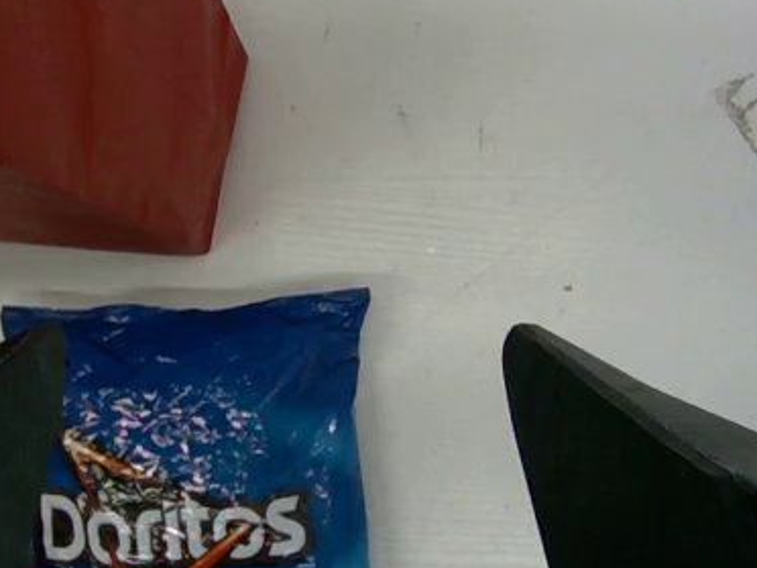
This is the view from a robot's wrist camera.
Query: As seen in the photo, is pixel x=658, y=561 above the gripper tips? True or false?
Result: False
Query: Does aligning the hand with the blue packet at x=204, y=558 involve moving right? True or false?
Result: False
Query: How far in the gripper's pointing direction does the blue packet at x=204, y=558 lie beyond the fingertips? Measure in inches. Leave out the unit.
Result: 1.8
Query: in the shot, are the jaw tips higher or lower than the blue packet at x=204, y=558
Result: Higher
